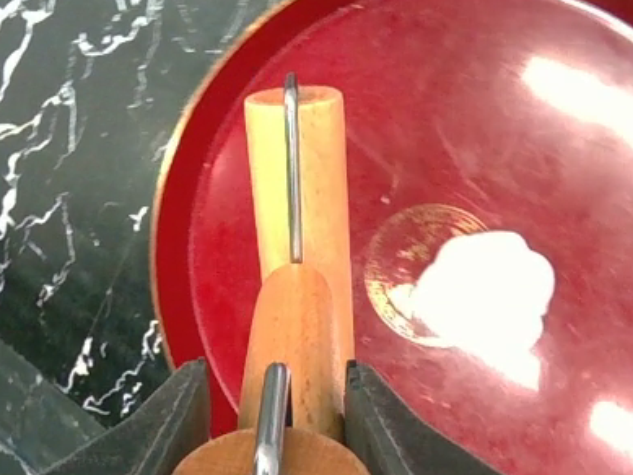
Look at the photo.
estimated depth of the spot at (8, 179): 45.1 centimeters
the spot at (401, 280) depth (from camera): 35.9 centimeters
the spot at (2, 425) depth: 47.4 centimeters
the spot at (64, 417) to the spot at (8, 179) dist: 16.0 centimeters
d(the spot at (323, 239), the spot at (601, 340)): 18.1 centimeters
